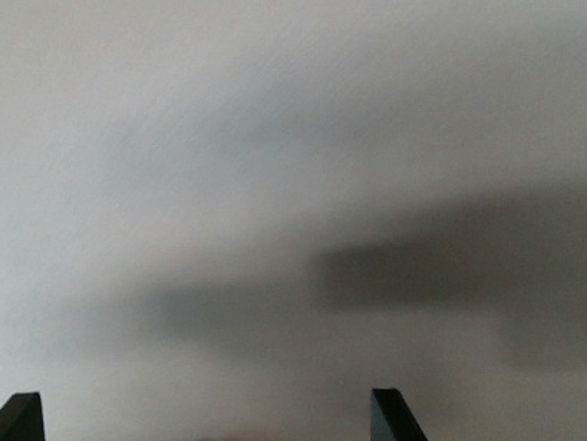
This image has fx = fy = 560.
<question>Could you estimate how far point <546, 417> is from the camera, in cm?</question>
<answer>It's 18.7 cm away.</answer>
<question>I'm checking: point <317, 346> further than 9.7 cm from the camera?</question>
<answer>Yes.</answer>
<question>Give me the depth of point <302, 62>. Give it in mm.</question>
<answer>Around 179 mm.</answer>
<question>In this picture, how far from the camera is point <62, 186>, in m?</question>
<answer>0.246 m from the camera.</answer>
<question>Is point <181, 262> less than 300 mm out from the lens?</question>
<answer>Yes.</answer>
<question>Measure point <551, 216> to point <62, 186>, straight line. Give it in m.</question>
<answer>Just about 0.198 m.</answer>
